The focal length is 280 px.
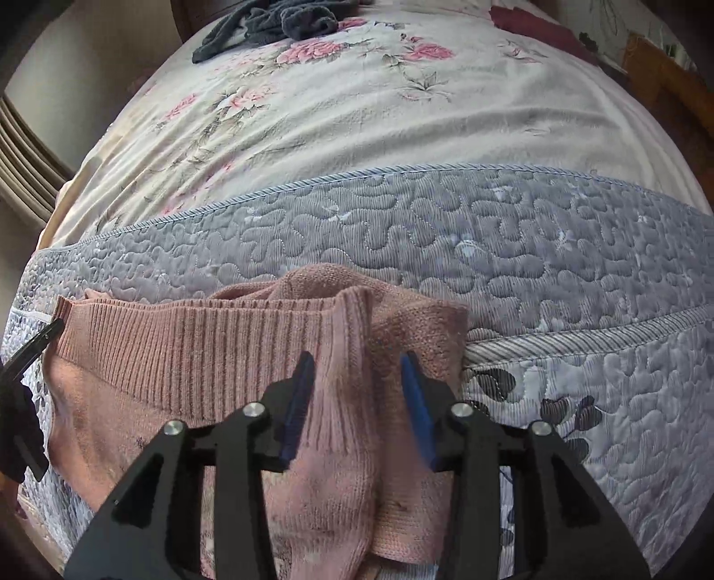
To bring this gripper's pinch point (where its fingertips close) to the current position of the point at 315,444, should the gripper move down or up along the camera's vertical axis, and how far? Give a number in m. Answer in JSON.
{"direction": "down", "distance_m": 0.043}

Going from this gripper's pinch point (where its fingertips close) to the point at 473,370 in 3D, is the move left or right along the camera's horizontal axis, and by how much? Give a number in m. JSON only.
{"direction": "right", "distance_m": 0.069}

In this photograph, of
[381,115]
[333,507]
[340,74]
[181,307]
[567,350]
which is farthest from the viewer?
[340,74]

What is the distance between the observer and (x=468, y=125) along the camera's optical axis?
0.773 feet

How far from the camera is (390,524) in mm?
110

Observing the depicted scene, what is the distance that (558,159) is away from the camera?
0.653ft

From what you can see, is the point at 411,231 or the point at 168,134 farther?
the point at 168,134

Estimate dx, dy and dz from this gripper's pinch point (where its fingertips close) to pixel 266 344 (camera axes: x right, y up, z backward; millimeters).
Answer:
(-58, 5, -31)

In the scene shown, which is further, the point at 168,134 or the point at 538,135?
the point at 168,134

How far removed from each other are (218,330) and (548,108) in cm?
43.9

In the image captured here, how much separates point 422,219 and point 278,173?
166mm

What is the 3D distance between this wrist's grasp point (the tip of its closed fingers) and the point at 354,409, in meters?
0.022

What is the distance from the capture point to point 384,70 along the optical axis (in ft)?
1.045

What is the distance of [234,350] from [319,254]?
97 mm

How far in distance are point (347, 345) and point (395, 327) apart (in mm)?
26

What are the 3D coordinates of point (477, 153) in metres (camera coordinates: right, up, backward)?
(0.112, 0.132, -0.218)

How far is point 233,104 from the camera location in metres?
0.361

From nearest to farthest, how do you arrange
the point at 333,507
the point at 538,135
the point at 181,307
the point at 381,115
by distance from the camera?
the point at 333,507 → the point at 181,307 → the point at 538,135 → the point at 381,115

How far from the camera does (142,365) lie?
165 millimetres

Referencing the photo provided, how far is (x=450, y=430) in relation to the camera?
71 millimetres

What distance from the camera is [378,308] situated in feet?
0.490

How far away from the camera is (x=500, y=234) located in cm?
18.2

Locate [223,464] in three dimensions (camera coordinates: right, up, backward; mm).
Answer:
(-34, -44, -53)

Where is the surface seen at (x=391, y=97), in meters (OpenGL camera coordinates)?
(0.041, 0.247, -0.284)

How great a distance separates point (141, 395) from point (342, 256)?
20.1 cm

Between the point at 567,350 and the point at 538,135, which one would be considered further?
the point at 538,135

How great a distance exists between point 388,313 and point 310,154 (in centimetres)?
21.2
